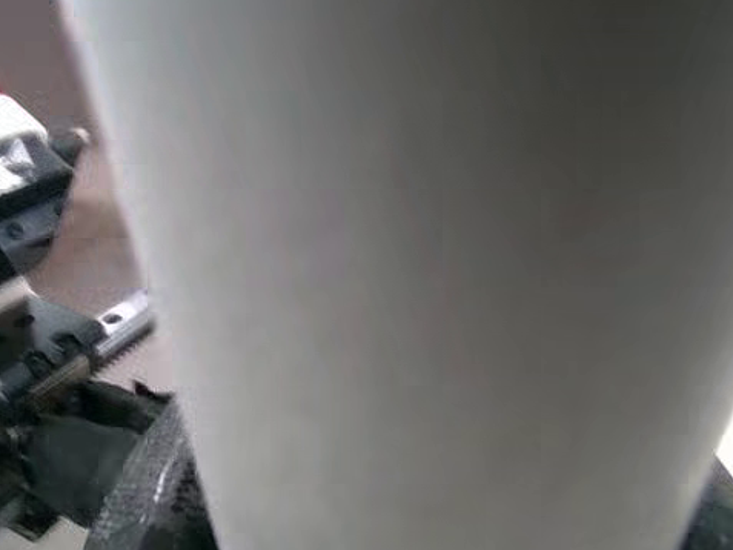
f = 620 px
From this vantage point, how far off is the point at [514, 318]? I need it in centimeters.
5.0 cm.

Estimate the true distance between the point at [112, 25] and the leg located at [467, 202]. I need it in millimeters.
30 mm.

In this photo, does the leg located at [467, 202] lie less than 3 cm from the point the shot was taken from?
No.

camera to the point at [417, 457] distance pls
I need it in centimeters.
5.8 cm.

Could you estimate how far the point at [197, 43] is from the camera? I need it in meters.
0.044 m.

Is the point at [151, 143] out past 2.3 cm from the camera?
Yes.

